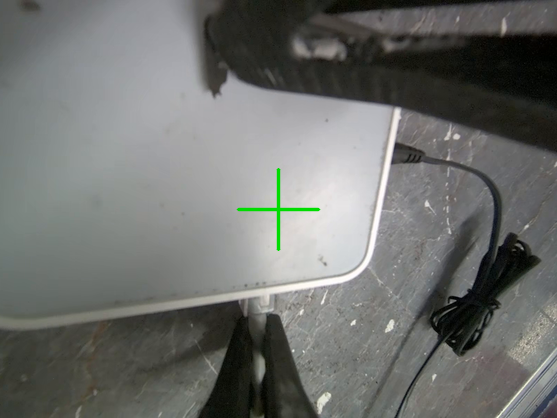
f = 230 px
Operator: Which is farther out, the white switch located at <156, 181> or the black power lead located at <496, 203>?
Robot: The black power lead.
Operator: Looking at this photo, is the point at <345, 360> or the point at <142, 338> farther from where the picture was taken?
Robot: The point at <345, 360>.
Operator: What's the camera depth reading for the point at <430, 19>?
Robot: 9.4 cm.
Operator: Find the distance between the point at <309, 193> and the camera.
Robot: 6.9 cm.
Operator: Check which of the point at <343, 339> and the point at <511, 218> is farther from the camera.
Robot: The point at <511, 218>.
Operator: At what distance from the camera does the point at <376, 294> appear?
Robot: 12.6 cm.
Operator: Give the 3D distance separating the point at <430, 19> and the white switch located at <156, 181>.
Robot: 11.7 cm.
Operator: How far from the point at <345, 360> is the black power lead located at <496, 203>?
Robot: 11.9 cm.
